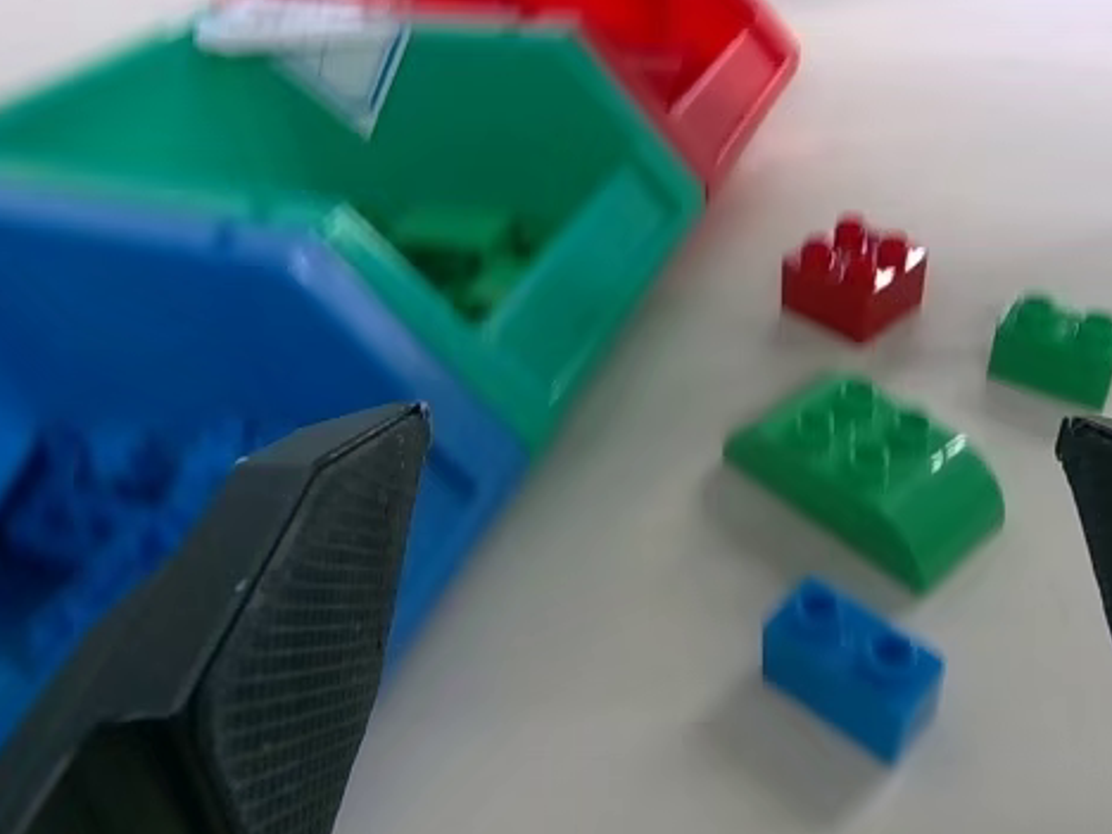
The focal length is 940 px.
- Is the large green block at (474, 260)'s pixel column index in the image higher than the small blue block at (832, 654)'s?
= no
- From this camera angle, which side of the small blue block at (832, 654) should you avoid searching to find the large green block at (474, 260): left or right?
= right
